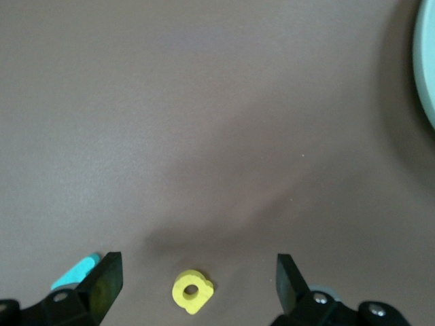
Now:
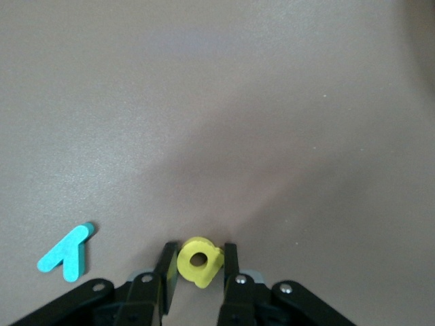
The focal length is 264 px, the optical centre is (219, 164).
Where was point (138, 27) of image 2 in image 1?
[144, 89]
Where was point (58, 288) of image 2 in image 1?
hidden
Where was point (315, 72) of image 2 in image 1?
[295, 133]
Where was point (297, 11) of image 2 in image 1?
[282, 79]
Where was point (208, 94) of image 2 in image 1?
[201, 148]
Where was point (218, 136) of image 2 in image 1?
[208, 186]
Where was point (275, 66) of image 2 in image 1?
[260, 126]
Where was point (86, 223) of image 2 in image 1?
[93, 254]
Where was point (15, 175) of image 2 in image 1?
[35, 211]
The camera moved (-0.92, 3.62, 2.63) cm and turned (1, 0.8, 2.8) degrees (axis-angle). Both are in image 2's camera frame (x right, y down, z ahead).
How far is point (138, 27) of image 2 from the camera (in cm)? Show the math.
Match in image 1: (144, 89)
Lens distortion: small
Corrected for the turn = (144, 89) rotated by (-1, -0.8, -2.8) degrees = (137, 97)
Disparity in y = 97 - 27 = 70 px
Pixels from centre = 97 - 164 = -67 px
Depth = (focal length · move down - pixels from centre · move ahead) / disparity = (264 · 3.62 - (-67) · 2.63) / 70 = (955.68 - (-176.21)) / 70 = 1131.89 / 70 = 16.2 cm
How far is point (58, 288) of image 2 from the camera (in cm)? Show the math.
Match in image 1: hidden, so can't triangulate
Depth ≈ 15.8 cm
